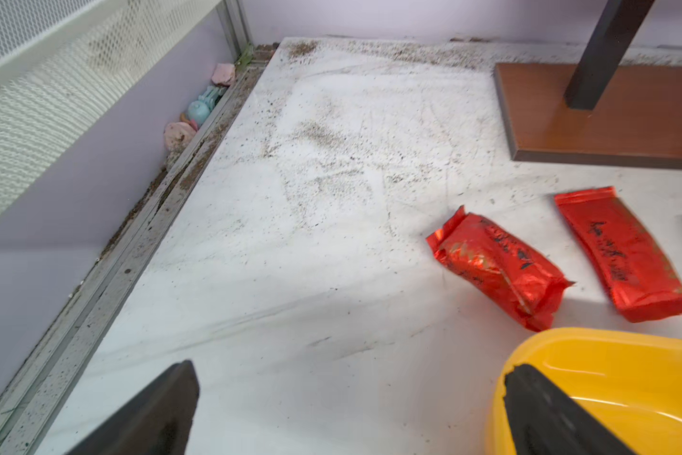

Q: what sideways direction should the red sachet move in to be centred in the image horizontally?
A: left
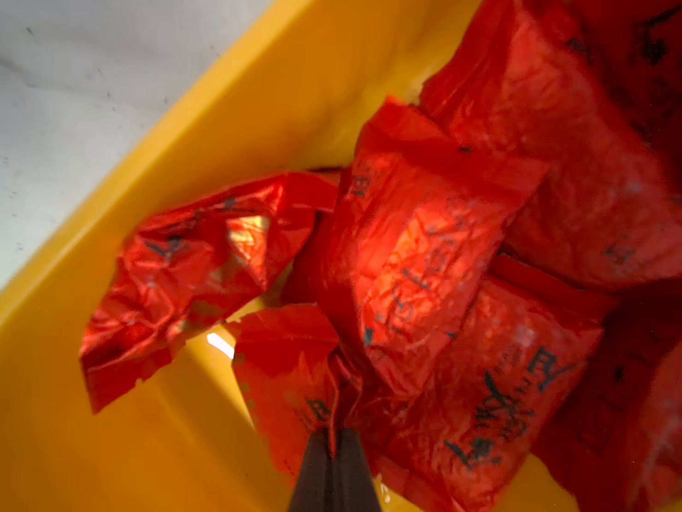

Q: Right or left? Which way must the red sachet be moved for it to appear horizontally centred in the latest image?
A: right
